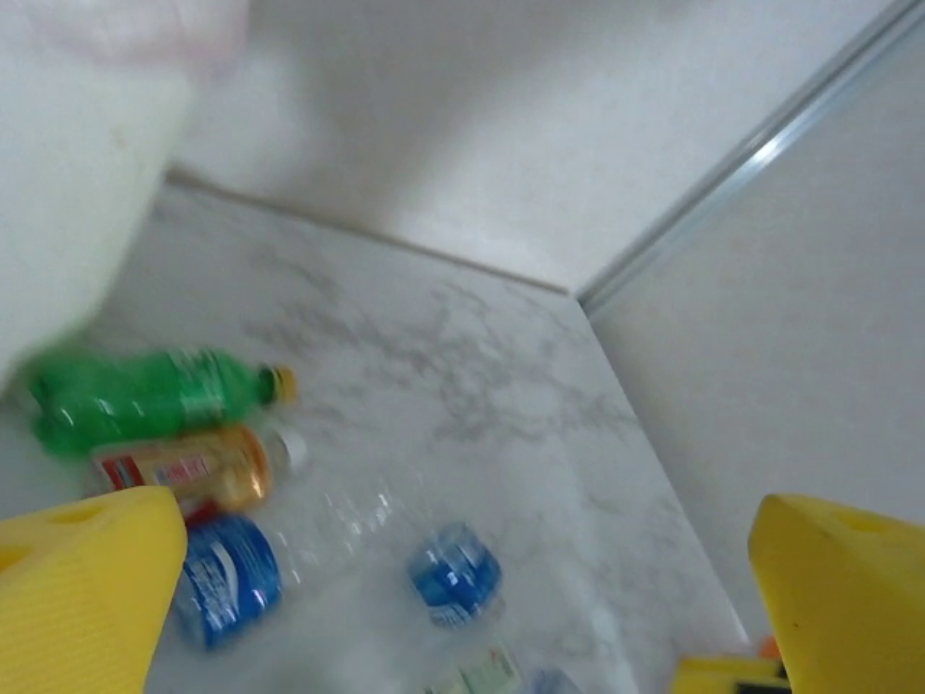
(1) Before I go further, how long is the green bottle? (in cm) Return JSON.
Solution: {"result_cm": 15.9}
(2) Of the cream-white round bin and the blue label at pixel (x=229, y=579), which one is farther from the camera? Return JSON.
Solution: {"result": "blue label"}
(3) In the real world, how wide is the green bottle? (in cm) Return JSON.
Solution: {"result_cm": 5.6}
